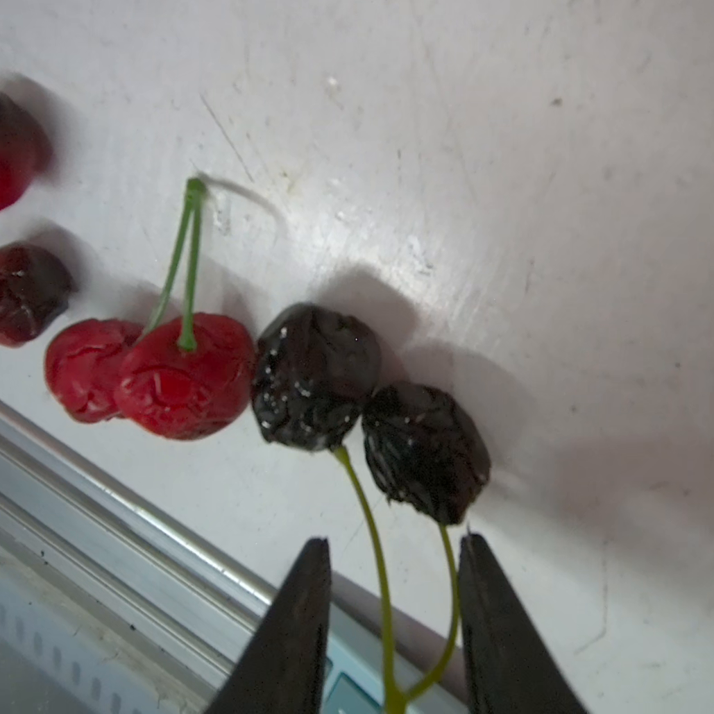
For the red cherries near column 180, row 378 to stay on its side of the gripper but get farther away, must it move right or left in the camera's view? left
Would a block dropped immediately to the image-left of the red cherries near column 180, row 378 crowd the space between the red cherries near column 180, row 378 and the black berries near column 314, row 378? no
